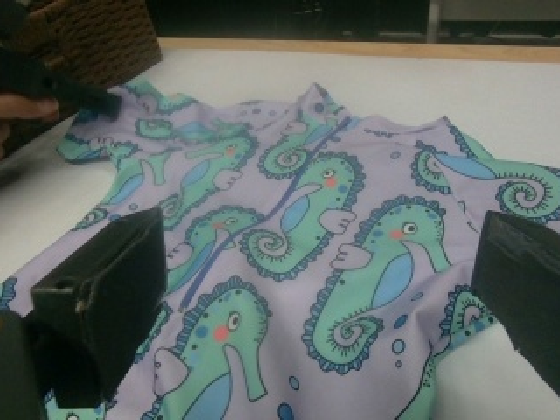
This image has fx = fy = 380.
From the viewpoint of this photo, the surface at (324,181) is 27 centimeters away.
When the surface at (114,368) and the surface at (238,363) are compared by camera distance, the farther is the surface at (238,363).
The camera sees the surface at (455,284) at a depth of 18 centimeters.
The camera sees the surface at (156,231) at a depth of 9 centimeters.
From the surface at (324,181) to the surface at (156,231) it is 20 centimeters.
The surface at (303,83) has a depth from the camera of 43 centimeters.
